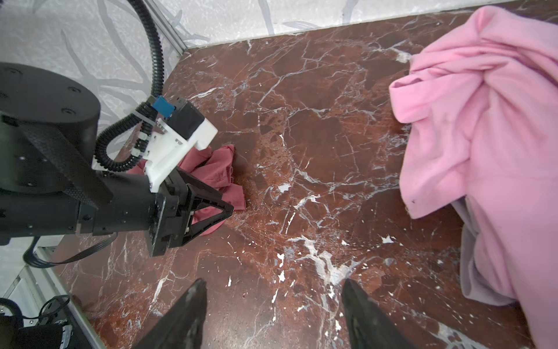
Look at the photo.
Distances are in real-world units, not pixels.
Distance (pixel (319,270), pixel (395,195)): 0.136 meters.
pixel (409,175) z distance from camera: 0.220 meters.
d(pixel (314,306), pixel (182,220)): 0.184 meters.
